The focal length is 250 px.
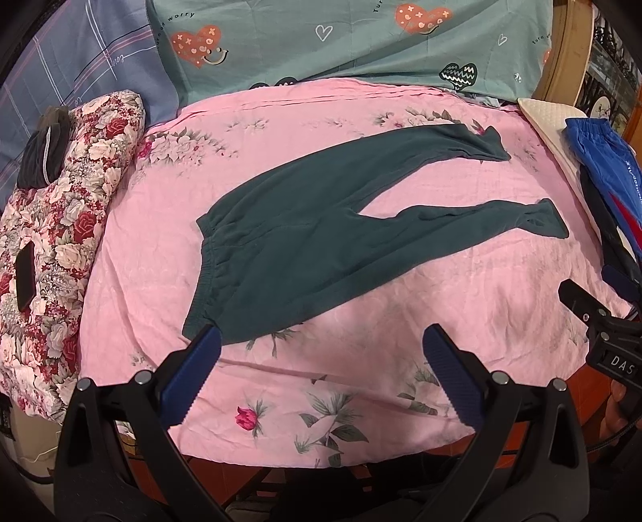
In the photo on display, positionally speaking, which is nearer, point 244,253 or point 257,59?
point 244,253

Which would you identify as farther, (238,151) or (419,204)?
(238,151)

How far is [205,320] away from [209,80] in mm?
661

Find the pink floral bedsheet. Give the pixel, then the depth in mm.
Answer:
(361, 345), 258 mm

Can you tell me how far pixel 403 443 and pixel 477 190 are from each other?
41.6cm

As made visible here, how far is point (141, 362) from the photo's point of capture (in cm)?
24.9

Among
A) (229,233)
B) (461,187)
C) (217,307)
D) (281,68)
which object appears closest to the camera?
(217,307)

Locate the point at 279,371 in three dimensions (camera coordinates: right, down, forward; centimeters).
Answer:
(-4.5, 12.6, 24.8)

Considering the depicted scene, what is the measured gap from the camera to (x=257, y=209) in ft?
1.162

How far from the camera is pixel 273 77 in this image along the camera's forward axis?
0.532 meters

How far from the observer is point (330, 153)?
1.381 ft

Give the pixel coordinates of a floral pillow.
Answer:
(52, 241)

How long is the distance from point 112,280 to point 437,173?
617 millimetres

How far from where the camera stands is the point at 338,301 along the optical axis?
284 mm

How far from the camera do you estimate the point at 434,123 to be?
478 mm

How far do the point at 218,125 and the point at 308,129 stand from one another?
23.0 centimetres

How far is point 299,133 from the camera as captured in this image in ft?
1.521

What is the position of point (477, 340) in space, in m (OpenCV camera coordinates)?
(0.189, 0.102, 0.244)

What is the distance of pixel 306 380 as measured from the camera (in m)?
0.240
